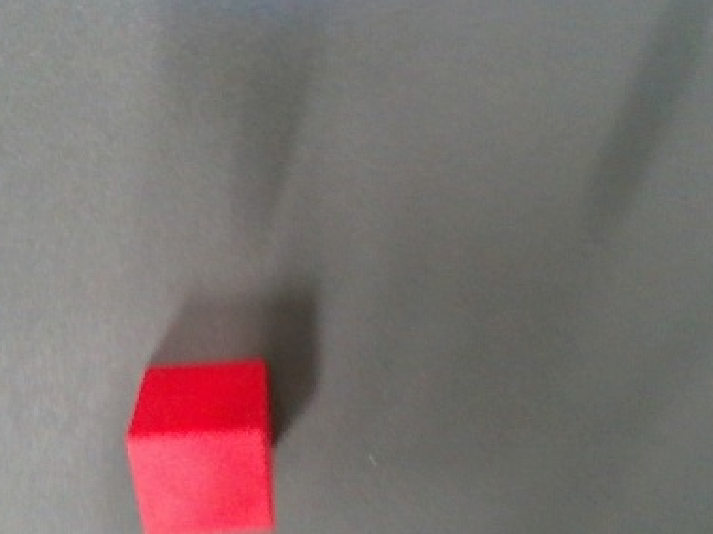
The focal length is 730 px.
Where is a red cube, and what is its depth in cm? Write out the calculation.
Position in the image: (198, 440)
Opposite edges: (128, 456), (270, 446)
Span in the image = sqrt((270 - 128)**2 + (456 - 446)**2) = 142 px
Real span ~ 3.6 cm
Depth = focal length * real span / span in the image = 730 * 3.6 / 142 = 18.5 cm
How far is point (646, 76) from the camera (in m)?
0.180
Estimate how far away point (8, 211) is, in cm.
18.3
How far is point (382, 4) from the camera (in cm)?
16.7
